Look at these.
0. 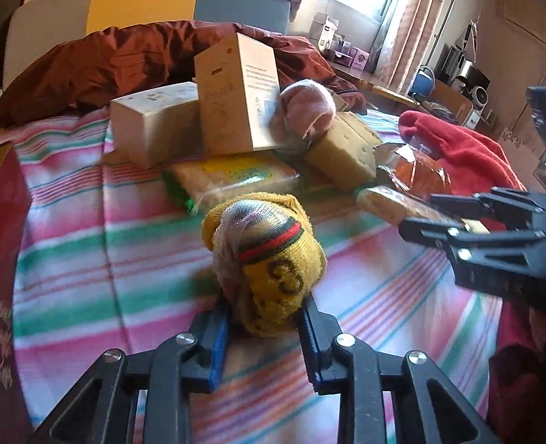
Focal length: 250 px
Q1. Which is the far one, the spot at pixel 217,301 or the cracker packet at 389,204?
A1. The cracker packet at 389,204

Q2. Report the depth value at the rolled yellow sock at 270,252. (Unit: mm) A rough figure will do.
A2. Roughly 88 mm

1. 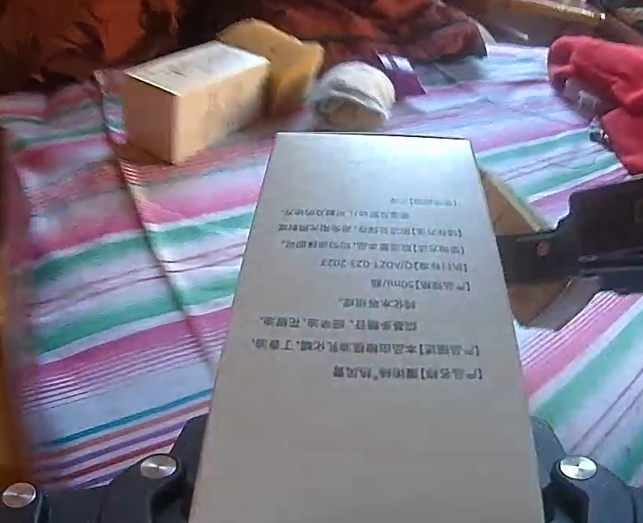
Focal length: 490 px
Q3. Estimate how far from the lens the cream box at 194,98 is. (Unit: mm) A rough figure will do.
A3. Roughly 284 mm

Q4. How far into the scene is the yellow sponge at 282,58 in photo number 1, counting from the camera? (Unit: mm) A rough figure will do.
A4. Roughly 351 mm

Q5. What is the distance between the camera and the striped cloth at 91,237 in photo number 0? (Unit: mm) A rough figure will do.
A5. Roughly 121 mm

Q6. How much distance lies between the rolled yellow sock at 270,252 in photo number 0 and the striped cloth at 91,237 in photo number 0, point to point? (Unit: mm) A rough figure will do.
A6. Roughly 116 mm

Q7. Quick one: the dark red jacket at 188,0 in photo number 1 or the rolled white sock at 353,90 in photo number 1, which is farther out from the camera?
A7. The dark red jacket

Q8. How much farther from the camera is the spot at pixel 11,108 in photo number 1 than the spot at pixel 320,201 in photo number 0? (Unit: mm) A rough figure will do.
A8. 125 mm

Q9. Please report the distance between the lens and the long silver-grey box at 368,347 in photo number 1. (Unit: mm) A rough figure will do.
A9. Roughly 84 mm

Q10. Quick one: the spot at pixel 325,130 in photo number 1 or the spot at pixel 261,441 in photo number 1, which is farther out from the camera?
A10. The spot at pixel 325,130 in photo number 1

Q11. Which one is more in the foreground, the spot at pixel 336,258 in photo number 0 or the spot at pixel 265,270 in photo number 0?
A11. The spot at pixel 265,270 in photo number 0

